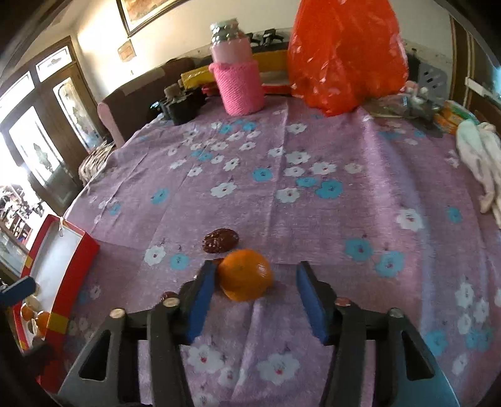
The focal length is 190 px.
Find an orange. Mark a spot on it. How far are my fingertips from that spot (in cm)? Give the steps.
Where the fingertips would meet: pixel (257, 268), depth: about 12.9 cm
Orange: pixel (244, 273), depth: about 11.4 cm
Forward = object depth - fingertip depth = 11.4 - 12.9 = -1.5 cm
Right of the fingertips: about -0.8 cm
Down from the fingertips: about -0.1 cm
Straight-line distance = sqrt(forward^2 + right^2 + down^2) = sqrt((-1.5)^2 + (-0.8)^2 + (-0.1)^2) = 1.7 cm
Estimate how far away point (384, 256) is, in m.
0.120
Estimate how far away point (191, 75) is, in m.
0.342
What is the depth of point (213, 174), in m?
0.221
